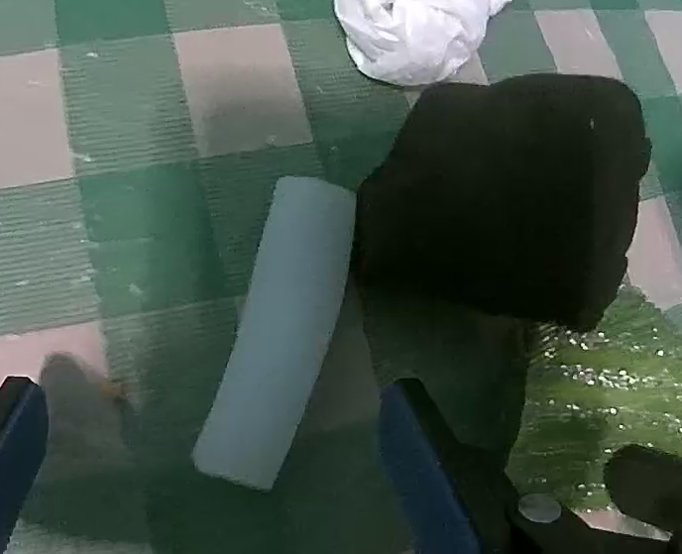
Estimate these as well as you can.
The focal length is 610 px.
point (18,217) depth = 4.9in
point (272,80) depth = 6.0in
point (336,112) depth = 6.1in
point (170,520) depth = 4.9in
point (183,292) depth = 5.3in
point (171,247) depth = 5.4in
